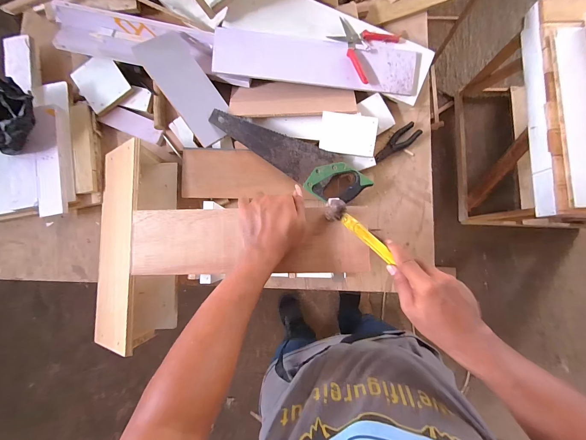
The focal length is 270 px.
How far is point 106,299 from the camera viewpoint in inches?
26.94

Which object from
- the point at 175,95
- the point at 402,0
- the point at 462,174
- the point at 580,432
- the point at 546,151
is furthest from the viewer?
the point at 462,174

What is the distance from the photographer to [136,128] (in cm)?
74.0

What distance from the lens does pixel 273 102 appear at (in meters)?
0.75

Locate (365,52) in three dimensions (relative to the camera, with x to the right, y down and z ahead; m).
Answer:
(0.191, -0.440, 0.701)

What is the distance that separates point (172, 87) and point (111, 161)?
261 mm

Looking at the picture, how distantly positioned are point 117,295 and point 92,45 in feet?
2.22

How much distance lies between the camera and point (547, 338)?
1352mm

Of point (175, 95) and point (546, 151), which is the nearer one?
point (175, 95)

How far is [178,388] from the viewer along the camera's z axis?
0.939ft

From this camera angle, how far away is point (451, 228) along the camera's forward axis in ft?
4.73

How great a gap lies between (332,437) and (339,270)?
0.738 feet

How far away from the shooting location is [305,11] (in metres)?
0.70

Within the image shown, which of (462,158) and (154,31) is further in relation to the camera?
(462,158)

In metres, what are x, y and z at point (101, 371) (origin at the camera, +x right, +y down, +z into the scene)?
(-1.118, 0.885, 1.567)

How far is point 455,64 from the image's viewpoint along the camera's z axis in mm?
1544

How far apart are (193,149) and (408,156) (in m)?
0.57

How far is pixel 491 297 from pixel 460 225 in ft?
1.28

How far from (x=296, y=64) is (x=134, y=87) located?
18.16 inches

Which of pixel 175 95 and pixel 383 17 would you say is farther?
pixel 383 17

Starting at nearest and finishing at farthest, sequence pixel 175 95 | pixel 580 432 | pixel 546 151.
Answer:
pixel 580 432 → pixel 175 95 → pixel 546 151

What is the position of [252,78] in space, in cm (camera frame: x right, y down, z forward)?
(-11.1, -38.8, 73.3)

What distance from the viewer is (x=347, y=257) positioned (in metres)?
0.44
